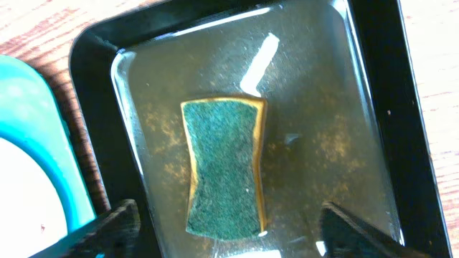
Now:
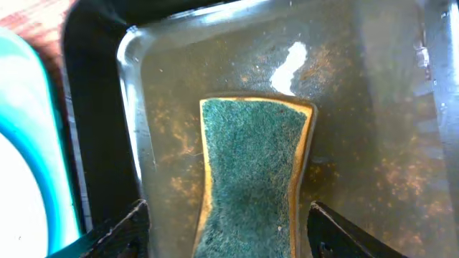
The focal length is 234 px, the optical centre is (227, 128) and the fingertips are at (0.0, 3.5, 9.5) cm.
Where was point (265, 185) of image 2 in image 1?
[233, 160]
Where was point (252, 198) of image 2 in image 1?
[225, 170]
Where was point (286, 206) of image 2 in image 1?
[251, 174]
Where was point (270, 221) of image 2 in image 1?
[240, 185]
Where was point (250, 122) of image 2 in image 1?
[219, 116]
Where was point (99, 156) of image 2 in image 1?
[107, 153]
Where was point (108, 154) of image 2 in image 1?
[114, 151]
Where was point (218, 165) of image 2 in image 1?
[199, 150]
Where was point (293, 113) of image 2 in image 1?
[248, 107]
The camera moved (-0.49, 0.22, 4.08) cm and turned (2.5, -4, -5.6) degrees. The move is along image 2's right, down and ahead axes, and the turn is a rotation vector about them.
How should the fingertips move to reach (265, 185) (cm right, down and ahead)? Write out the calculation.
Match in image 1: (233, 160)
Lens distortion: small
Corrected for the turn = (233, 160) rotated by (-2.5, 4, 5.6) degrees = (246, 172)
Disparity in x = 246 - 265 = -19 px
Pixels from centre = 246 - 227 = 19 px
Depth = (focal length * move right - pixels from centre * move ahead) / disparity = (234 * (-0.49) - 19 * 4.08) / (-19) = (-114.66 - 77.52) / (-19) = -192.18 / (-19) = 10.1 cm
Right of the camera = (x - centre x) * depth / focal length = (265 - 227) * 10.1 / 234 = 1.6 cm
Down from the camera = (y - centre y) * depth / focal length = (185 - 128) * 10.1 / 234 = 2.5 cm
From the fingertips = (right, down, depth) - fingertips = (1.6, 2.5, 10.1) - (0.0, 3.5, 9.5) = (1.6, -1.0, 0.6) cm
Is that point where the fingertips would close? maybe
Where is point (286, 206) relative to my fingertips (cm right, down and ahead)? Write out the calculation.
Match in image 1: (251, 174)
Lens distortion: small
Corrected for the turn = (251, 174) rotated by (-2.5, 4, 5.6) degrees = (263, 188)
Disparity in x = 263 - 286 = -23 px
Pixels from centre = 263 - 227 = 36 px
Depth = (focal length * move right - pixels from centre * move ahead) / disparity = (234 * (-0.49) - 36 * 4.08) / (-23) = (-114.66 - 146.88) / (-23) = -261.54 / (-23) = 11.4 cm
Right of the camera = (x - centre x) * depth / focal length = (286 - 227) * 11.4 / 234 = 2.9 cm
Down from the camera = (y - centre y) * depth / focal length = (206 - 128) * 11.4 / 234 = 3.8 cm
From the fingertips = (right, down, depth) - fingertips = (2.9, 3.8, 11.4) - (0.0, 3.5, 9.5) = (2.9, 0.3, 1.9) cm
Is that point where the fingertips would close? no
